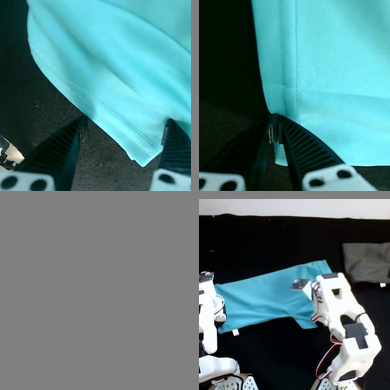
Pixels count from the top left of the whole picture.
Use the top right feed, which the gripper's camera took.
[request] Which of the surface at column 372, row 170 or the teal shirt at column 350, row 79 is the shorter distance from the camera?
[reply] The teal shirt at column 350, row 79.
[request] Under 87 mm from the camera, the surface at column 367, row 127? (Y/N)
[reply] N.
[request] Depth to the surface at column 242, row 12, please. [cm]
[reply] 11.6 cm.
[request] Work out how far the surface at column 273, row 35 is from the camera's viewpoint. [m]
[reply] 0.119 m.
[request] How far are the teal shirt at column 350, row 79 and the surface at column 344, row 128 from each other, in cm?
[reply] 3.8 cm.
